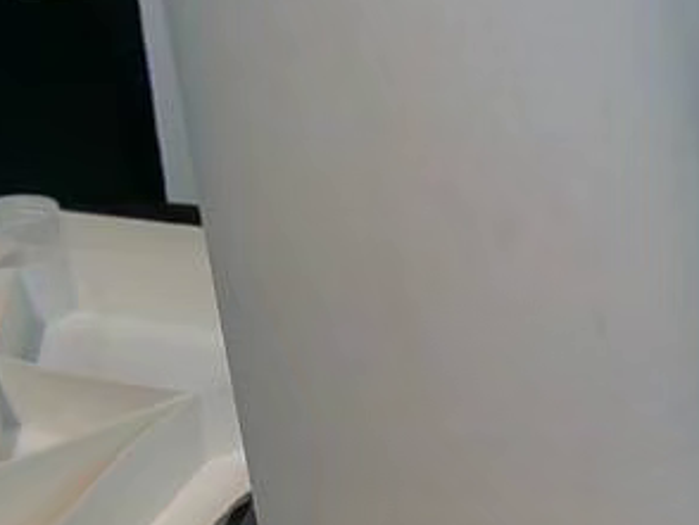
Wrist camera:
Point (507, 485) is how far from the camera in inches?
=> About 2.2 inches.
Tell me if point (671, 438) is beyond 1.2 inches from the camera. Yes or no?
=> Yes.
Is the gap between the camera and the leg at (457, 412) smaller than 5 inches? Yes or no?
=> Yes.
